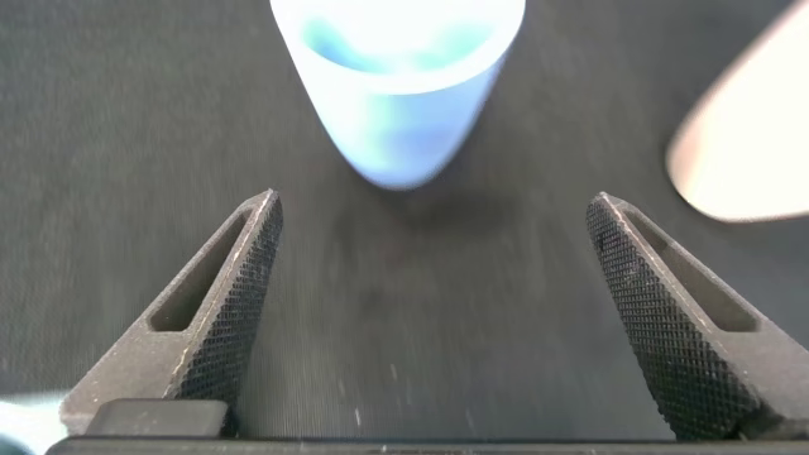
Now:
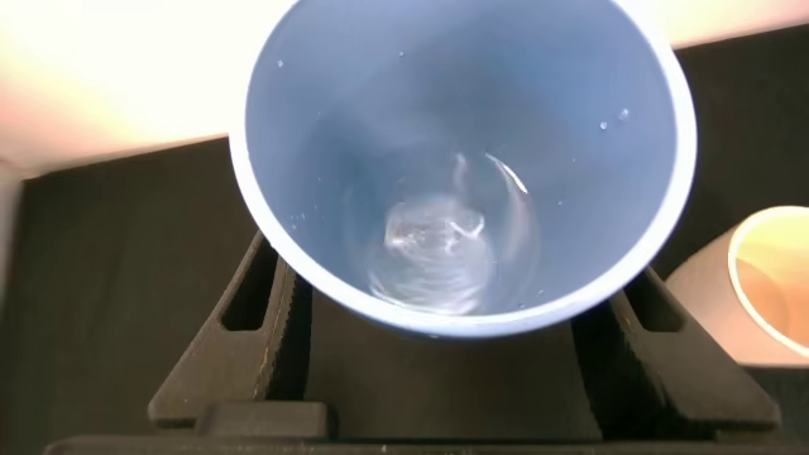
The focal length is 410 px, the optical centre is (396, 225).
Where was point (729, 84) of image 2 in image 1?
out of view
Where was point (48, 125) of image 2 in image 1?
out of view
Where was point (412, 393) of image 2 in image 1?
[341, 280]
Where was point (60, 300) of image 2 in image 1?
out of view
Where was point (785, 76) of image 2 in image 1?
out of view
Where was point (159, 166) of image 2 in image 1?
out of view
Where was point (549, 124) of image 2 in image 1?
out of view
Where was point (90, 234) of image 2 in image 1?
out of view
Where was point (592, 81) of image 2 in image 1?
out of view
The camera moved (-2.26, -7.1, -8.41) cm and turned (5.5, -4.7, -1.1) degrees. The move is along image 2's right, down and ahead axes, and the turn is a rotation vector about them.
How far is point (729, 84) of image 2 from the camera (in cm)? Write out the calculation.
Match in image 1: out of view, so can't triangulate
Depth ≈ 35.6 cm
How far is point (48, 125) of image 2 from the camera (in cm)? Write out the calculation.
Match in image 1: out of view, so can't triangulate
Depth ≈ 35.0 cm
